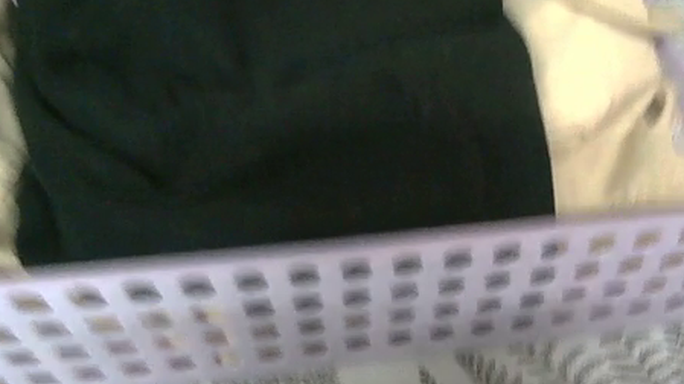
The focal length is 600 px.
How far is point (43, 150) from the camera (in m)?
0.164
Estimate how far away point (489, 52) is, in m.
0.213
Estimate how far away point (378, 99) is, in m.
0.174
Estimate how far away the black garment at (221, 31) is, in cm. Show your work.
Physical size ≈ 17.0 cm
Edges: (17, 50), (499, 7)
Size in pixels = √((499 − 17)² + (50 − 7)²) = 484 px
Distance = focal length × physical size ÷ size in pixels = 600 × 17.0 ÷ 484 = 21.1 cm
